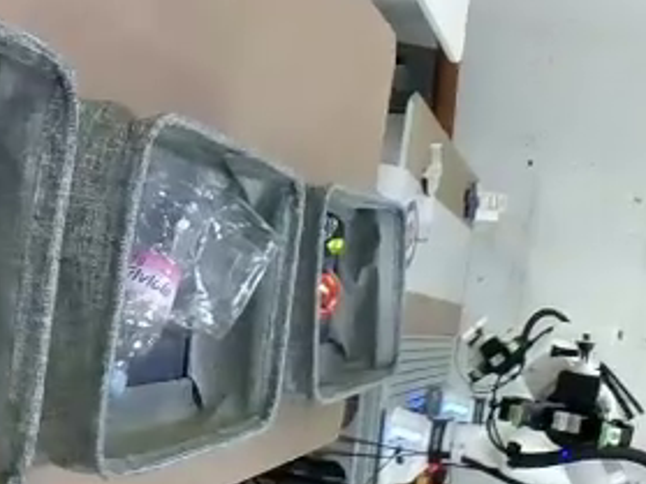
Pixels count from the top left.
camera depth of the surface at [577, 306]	350.3 centimeters
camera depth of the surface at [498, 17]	375.7 centimeters
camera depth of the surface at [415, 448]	209.8 centimeters
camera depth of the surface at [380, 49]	114.1 centimeters
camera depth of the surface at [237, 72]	74.7 centimeters
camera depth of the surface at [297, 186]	71.1 centimeters
